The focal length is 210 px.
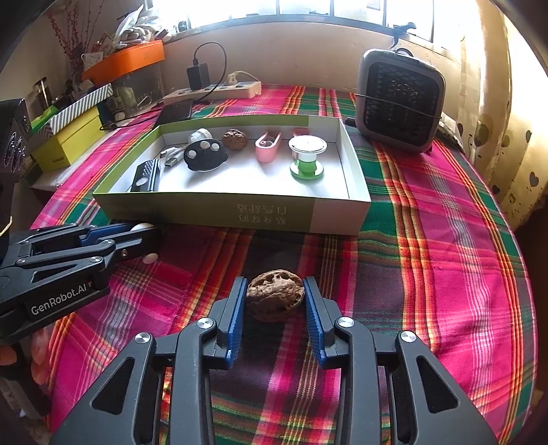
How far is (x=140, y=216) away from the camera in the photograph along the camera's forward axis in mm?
162

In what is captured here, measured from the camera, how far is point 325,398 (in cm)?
8.4

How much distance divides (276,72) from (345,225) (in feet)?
1.76

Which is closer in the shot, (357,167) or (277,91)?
(357,167)

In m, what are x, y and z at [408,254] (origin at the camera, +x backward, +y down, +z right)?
(-0.138, 0.019, 0.105)

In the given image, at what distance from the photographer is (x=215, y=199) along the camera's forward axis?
137 millimetres

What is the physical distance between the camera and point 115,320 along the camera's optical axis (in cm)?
11.2

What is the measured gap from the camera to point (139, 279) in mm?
133

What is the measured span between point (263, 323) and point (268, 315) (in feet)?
0.06

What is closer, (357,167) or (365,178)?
(357,167)

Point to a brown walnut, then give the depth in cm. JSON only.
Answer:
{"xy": [275, 294], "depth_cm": 10.0}

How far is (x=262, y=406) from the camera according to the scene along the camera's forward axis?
0.08 metres

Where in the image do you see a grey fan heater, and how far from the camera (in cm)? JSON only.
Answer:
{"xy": [399, 103], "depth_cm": 18.9}

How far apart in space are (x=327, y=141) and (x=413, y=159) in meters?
0.12

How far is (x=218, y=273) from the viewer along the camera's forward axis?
0.14 m

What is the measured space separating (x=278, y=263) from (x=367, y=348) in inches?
3.40

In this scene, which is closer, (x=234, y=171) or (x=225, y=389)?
(x=225, y=389)

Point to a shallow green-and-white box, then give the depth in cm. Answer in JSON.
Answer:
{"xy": [219, 208], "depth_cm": 14.4}

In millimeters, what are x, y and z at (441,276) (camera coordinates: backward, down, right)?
(-122, 36, 132)

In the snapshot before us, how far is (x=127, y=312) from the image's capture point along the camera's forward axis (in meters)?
0.12
